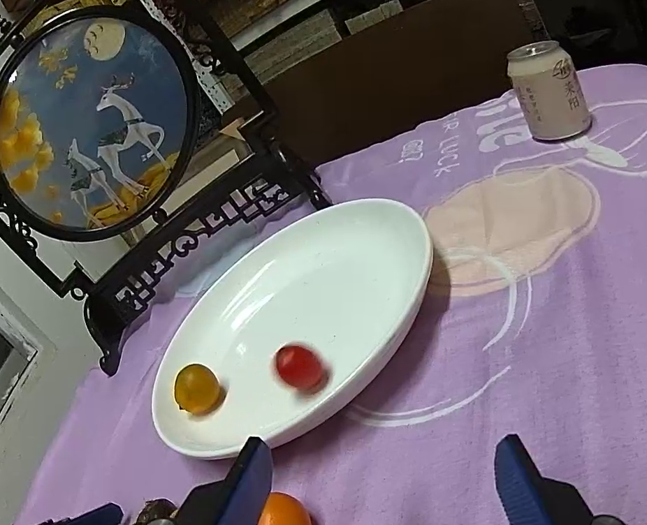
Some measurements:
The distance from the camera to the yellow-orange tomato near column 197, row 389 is 0.303 m.
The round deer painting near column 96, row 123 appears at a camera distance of 0.471 m.
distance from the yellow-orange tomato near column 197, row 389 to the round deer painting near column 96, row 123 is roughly 0.375 m
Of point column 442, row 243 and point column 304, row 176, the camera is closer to point column 442, row 243.
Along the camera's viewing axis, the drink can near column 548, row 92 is 0.330 m out.
